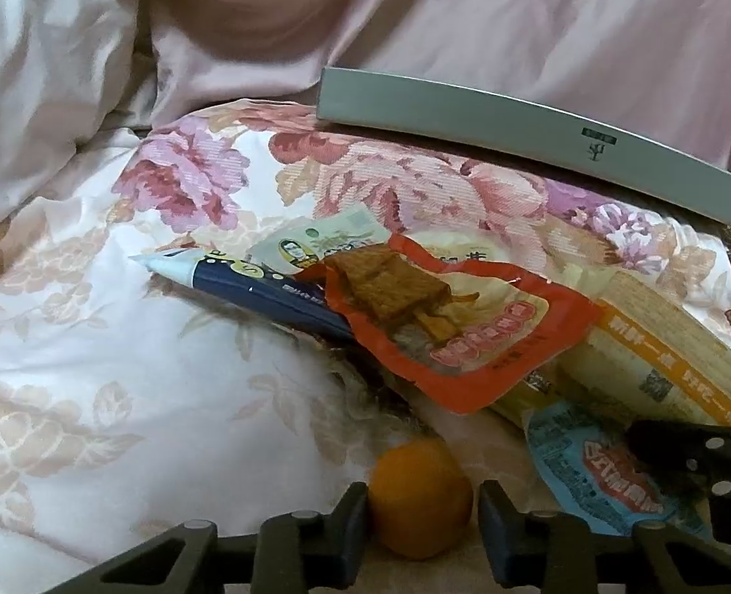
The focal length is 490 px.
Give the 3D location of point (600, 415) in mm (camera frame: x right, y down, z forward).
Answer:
(96, 47, 182)

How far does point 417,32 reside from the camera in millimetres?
555

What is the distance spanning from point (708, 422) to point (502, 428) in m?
0.087

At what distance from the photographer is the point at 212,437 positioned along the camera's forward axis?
6.70 inches

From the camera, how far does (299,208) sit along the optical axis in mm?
317

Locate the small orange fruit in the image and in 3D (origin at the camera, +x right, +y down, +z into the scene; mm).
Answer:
(419, 498), at (15, 56, 130)

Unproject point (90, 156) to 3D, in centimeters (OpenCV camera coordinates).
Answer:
(-23.4, -12.7, 36.2)

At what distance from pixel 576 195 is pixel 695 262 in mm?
99

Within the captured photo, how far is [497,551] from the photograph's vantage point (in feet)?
0.326

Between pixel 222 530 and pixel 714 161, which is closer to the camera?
pixel 222 530

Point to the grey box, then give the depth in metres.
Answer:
(538,146), 0.297 metres

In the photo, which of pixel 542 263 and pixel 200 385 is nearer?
pixel 200 385

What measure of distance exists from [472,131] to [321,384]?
194 mm

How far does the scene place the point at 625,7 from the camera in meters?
0.475

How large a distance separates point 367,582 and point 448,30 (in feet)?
1.982

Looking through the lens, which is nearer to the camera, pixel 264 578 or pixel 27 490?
pixel 264 578

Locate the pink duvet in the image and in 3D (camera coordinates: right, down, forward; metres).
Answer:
(551, 6), at (0.215, -0.376, 0.511)

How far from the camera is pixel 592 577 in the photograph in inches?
2.57

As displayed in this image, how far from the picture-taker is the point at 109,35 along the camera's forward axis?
0.319m

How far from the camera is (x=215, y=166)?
1.062 ft
